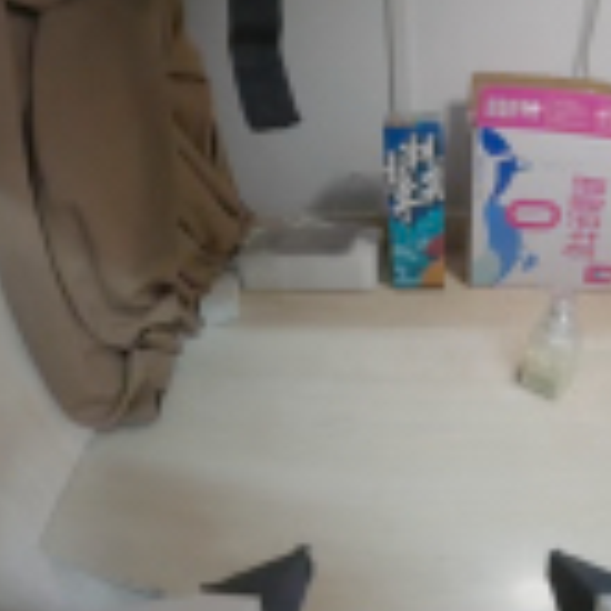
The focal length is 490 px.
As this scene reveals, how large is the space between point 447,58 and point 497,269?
33.3 centimetres

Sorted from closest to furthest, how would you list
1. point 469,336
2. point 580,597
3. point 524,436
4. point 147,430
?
point 580,597 < point 524,436 < point 147,430 < point 469,336

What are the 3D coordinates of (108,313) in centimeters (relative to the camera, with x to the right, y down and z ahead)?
(-22.4, 0.6, 51.4)

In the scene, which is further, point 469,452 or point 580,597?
point 469,452

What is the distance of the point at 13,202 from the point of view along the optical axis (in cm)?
38.4

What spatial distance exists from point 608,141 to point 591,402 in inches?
12.25

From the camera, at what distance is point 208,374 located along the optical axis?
58.8 centimetres

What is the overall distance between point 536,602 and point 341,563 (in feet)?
0.523

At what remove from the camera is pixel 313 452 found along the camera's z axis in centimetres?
45.9

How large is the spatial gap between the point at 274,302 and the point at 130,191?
0.922 ft

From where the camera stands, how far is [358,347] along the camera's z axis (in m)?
0.579

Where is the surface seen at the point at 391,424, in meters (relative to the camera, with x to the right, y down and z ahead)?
(0.084, 0.120, 0.470)

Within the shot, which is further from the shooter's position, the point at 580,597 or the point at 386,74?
the point at 386,74

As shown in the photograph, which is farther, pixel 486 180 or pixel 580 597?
pixel 486 180

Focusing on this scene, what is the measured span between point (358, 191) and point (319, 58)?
0.779ft

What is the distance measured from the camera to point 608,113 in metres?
0.451

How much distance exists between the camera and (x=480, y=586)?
312mm

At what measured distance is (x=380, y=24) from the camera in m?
0.640

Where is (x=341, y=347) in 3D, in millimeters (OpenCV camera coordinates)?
(43, 50, 585)

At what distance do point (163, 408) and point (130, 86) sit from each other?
1.167 feet

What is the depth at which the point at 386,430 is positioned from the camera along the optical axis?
1.526 ft

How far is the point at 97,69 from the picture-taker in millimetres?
388

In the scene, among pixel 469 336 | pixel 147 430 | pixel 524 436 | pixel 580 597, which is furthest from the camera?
pixel 469 336
